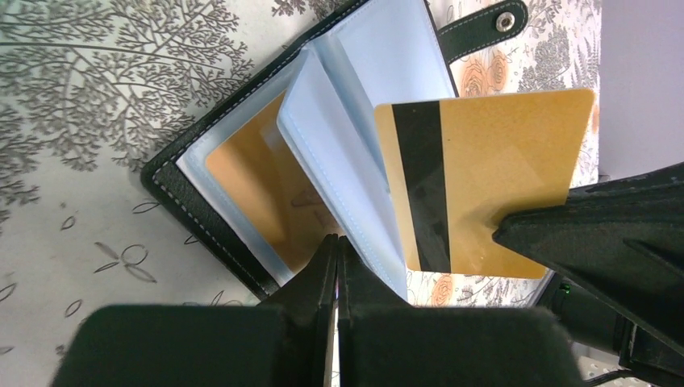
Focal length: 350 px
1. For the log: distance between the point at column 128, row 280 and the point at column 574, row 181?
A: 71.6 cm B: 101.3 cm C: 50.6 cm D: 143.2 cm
C: 50.6 cm
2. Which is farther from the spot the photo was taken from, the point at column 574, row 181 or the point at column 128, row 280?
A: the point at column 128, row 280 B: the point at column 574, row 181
B: the point at column 574, row 181
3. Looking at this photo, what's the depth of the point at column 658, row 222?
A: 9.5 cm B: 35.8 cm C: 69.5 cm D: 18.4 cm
A: 9.5 cm
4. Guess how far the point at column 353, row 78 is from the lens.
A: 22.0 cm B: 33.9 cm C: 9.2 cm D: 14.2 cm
D: 14.2 cm
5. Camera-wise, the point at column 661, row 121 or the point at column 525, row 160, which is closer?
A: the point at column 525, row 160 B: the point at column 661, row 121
A: the point at column 525, row 160
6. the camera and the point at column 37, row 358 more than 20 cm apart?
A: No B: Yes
A: No
